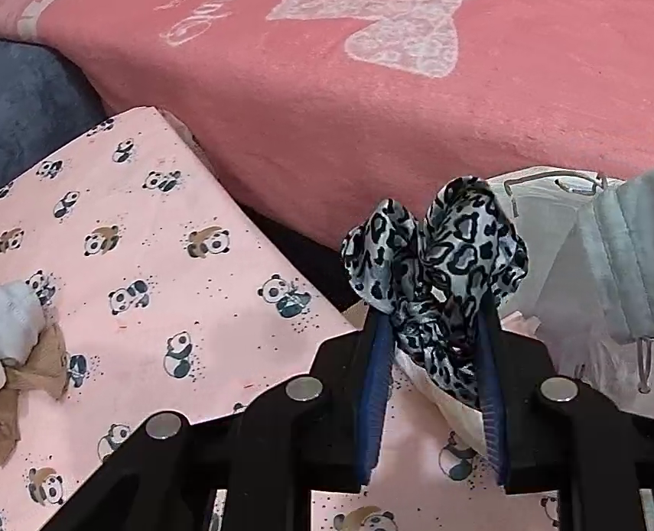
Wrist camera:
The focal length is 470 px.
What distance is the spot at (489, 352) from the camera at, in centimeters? 9.0
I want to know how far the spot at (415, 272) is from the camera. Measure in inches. 4.2
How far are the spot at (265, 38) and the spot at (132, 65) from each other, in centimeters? 19.3
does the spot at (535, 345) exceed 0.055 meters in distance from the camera Yes.
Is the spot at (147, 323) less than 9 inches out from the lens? No.
